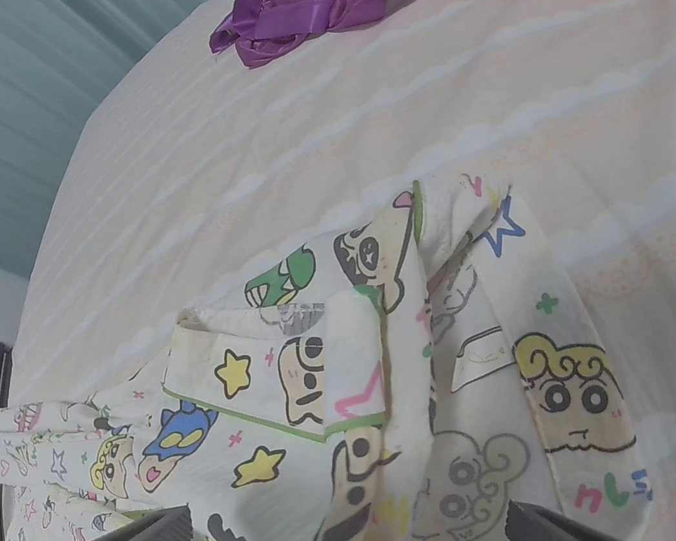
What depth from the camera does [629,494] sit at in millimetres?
64

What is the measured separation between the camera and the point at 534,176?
13.7cm

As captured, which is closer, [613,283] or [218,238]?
[613,283]

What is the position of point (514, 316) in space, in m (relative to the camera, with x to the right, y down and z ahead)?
(0.064, 0.015, 0.113)

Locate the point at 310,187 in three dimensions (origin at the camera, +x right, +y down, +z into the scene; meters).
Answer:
(-0.016, -0.050, 0.204)

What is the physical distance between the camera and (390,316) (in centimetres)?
10.1

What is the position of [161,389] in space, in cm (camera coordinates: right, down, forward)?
(-10.1, 6.3, 16.7)

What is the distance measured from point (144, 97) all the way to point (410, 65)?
60.9cm

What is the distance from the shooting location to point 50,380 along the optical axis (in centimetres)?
31.3

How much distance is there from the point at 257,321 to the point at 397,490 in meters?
0.093

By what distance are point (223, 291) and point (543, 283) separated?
170 mm

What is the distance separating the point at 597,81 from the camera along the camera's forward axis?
14.4 cm

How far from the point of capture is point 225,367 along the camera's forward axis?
0.146 meters

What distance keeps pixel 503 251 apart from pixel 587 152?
0.066 m

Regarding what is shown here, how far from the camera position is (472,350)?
0.116m

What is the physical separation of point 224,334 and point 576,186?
0.171m

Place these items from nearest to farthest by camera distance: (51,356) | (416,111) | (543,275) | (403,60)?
(543,275), (416,111), (403,60), (51,356)

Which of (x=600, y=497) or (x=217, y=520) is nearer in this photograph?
(x=600, y=497)

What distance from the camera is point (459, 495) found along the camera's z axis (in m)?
0.093

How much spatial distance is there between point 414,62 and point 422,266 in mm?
183

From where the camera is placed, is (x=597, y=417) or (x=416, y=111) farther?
(x=416, y=111)

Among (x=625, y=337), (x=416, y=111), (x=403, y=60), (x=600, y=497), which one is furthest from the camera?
(x=403, y=60)

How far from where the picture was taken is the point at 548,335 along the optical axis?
0.103 meters
